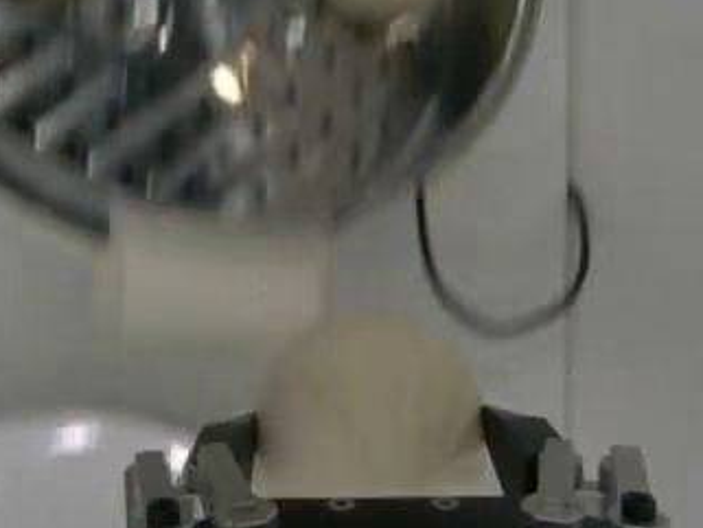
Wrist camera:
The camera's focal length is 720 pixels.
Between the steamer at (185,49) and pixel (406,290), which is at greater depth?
pixel (406,290)
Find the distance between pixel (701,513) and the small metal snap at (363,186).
not visible
